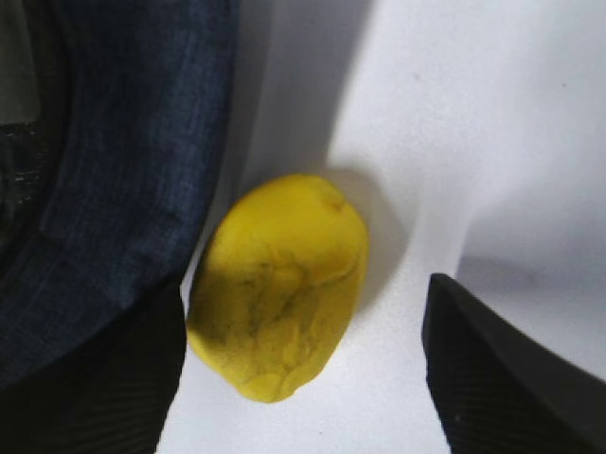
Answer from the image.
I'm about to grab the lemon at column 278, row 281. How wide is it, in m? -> Close to 0.04 metres.
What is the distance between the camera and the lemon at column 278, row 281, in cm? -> 12 centimetres.
